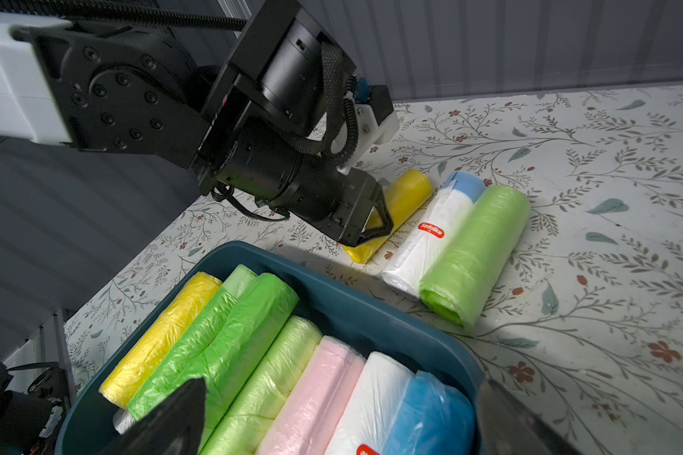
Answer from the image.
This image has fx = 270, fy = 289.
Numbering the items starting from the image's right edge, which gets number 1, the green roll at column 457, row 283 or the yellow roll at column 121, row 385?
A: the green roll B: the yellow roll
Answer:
A: the green roll
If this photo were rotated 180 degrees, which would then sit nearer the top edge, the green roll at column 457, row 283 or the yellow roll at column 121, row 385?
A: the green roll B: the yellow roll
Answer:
B: the yellow roll
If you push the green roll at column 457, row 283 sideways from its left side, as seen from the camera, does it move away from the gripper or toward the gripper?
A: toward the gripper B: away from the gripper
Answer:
B: away from the gripper
